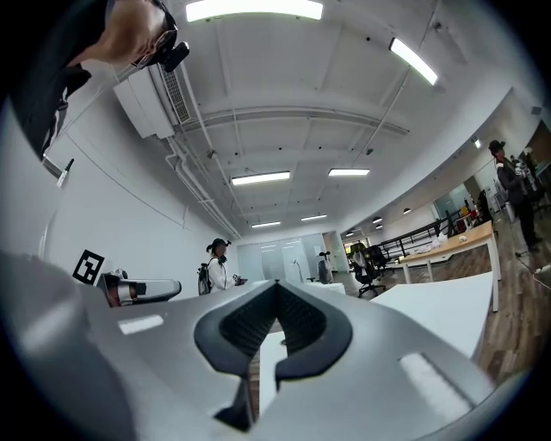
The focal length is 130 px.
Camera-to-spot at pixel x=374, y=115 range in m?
~1.74 meters
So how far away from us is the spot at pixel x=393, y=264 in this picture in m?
~3.34 meters
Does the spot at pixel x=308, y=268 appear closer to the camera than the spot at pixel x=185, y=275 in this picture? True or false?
False
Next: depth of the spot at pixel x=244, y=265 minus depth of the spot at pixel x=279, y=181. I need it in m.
~1.42 meters
